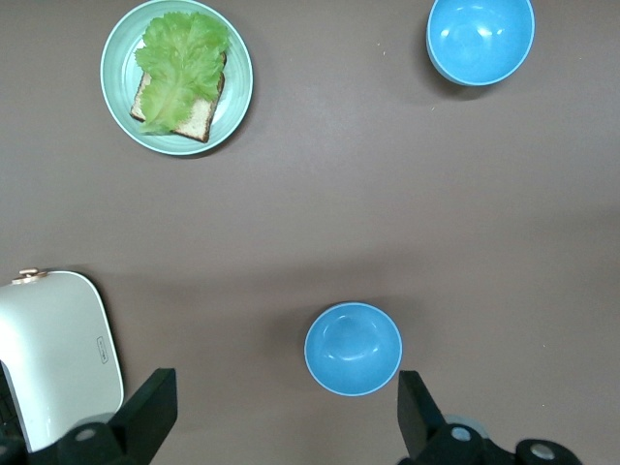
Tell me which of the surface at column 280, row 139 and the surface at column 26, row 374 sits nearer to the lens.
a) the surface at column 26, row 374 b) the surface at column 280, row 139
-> a) the surface at column 26, row 374
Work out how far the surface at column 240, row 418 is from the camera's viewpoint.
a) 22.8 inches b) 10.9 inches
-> a) 22.8 inches
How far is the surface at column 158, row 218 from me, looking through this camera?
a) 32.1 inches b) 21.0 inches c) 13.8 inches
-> b) 21.0 inches
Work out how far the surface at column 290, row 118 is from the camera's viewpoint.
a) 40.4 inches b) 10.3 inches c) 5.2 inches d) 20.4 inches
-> d) 20.4 inches
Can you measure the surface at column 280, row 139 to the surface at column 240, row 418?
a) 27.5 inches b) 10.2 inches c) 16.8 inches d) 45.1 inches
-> c) 16.8 inches
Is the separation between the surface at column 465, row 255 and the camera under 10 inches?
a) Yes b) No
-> b) No
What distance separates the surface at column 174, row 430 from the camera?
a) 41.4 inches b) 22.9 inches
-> b) 22.9 inches
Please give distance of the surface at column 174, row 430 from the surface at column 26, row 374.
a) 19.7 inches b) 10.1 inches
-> b) 10.1 inches
